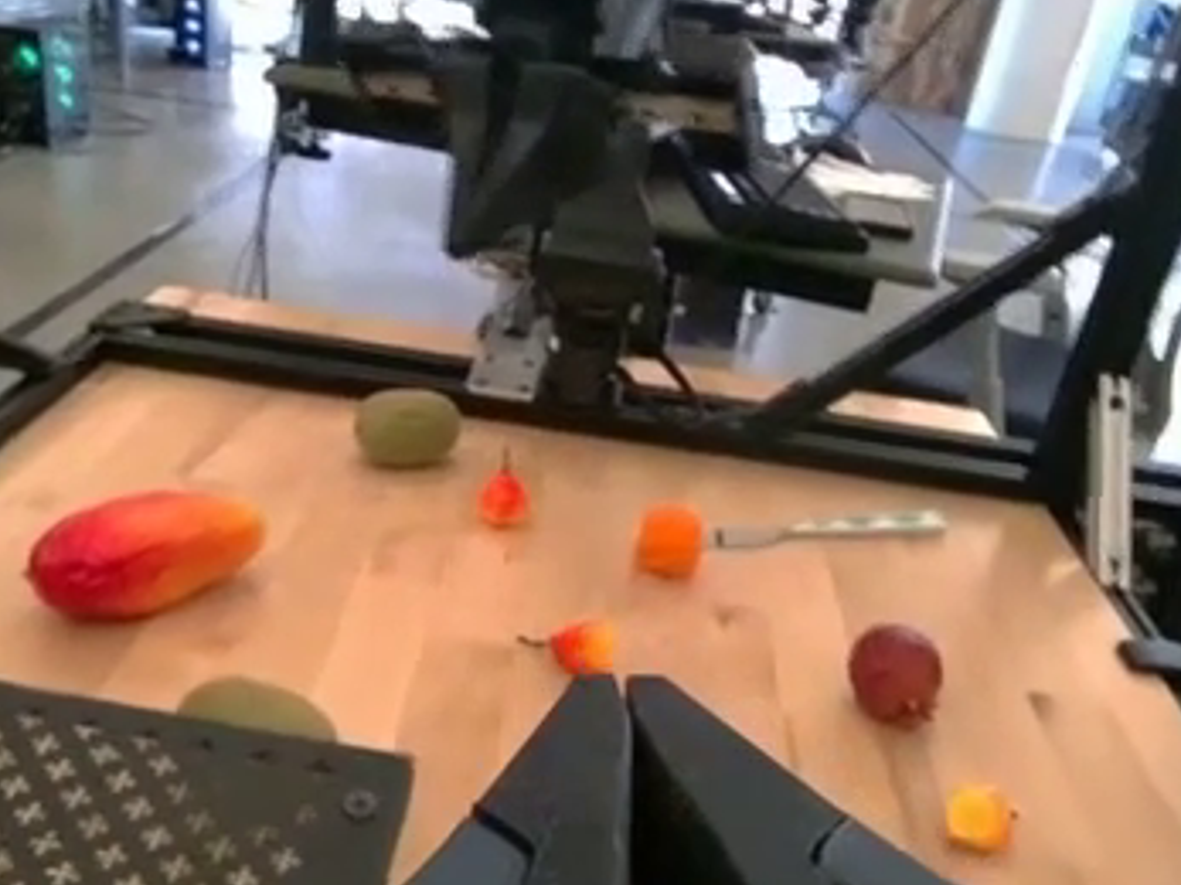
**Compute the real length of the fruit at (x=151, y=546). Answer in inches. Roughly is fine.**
Around 5 inches long.

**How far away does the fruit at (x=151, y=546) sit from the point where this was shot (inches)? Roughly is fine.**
Roughly 22 inches.

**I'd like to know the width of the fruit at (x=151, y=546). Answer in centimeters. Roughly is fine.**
Approximately 6 centimeters.

